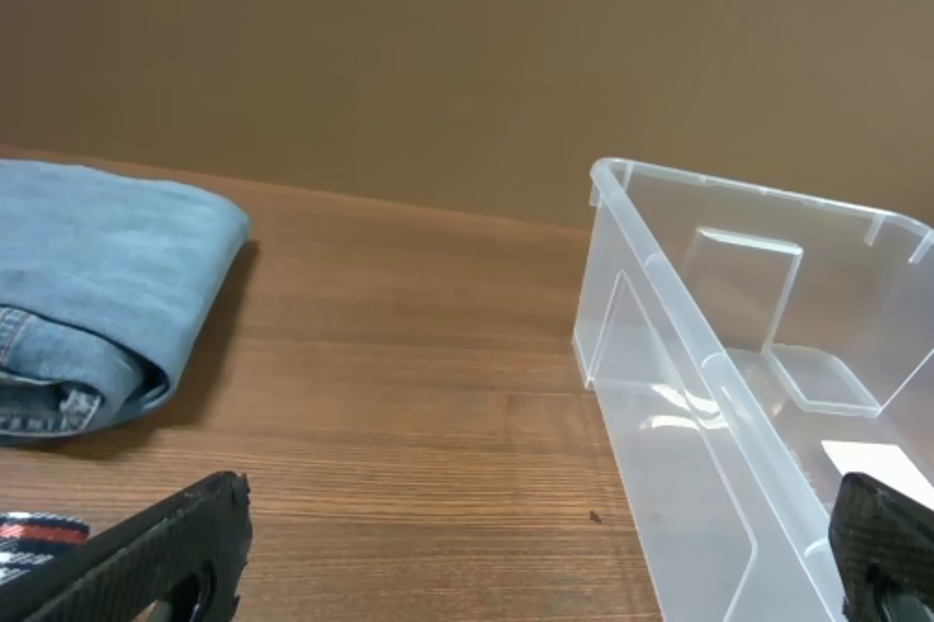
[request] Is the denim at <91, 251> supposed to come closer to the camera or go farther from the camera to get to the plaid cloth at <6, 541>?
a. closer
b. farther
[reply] a
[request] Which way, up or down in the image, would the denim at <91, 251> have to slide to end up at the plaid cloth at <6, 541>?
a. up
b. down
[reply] b
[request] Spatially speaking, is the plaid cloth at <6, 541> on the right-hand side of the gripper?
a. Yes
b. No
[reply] b
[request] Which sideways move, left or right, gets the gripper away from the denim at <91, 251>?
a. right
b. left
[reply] a
